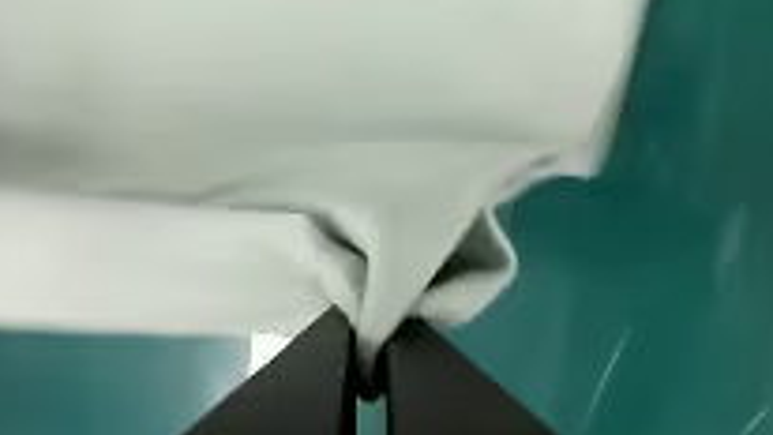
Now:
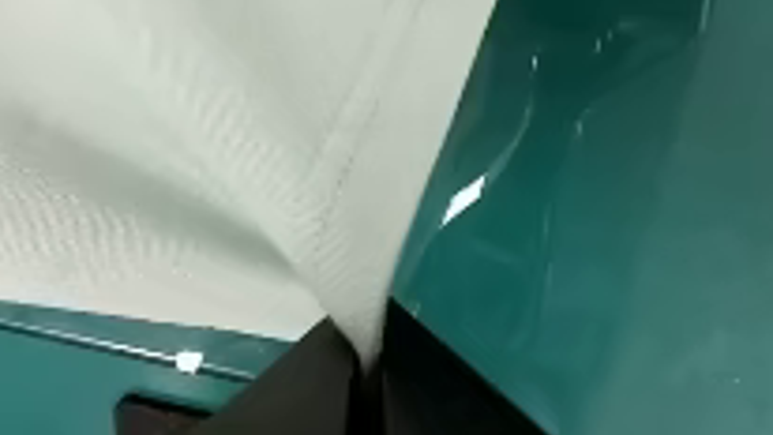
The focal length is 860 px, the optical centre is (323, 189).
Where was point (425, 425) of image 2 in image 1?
on the gripper
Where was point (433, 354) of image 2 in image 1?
on the gripper
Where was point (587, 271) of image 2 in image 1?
out of view
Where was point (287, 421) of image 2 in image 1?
on the gripper
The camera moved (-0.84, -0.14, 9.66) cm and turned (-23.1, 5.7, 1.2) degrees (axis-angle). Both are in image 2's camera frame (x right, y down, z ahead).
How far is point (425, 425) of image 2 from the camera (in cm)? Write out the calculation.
Match in image 1: it moves with the camera, so can't triangulate
Depth by eye: about 11.2 cm
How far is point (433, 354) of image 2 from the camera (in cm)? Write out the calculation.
Match in image 1: it moves with the camera, so can't triangulate
Depth by eye: about 13.5 cm
